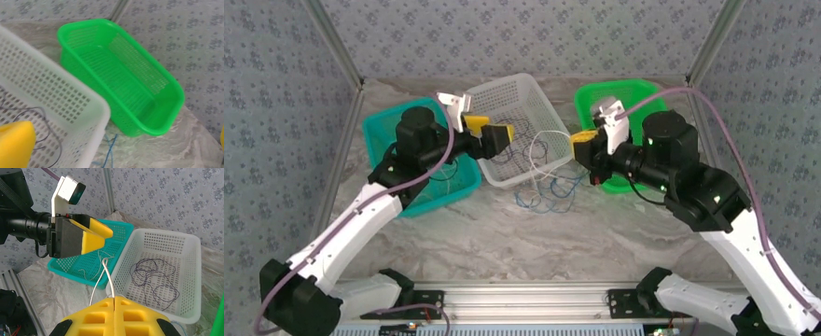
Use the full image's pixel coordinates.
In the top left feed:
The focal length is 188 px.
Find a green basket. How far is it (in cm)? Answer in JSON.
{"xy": [126, 75], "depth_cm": 64.2}
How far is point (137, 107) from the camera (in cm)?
56.3
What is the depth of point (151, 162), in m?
0.465
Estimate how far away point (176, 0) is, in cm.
73.4
